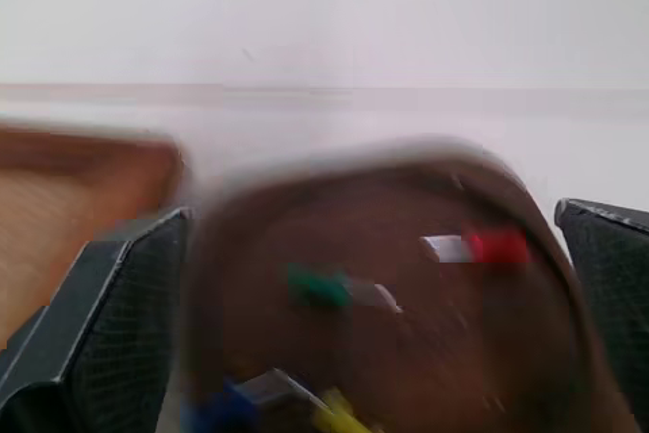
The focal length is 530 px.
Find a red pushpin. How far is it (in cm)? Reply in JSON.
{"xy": [506, 245], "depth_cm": 14.1}
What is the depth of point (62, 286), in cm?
6.8
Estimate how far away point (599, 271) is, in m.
0.089
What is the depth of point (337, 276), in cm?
13.5
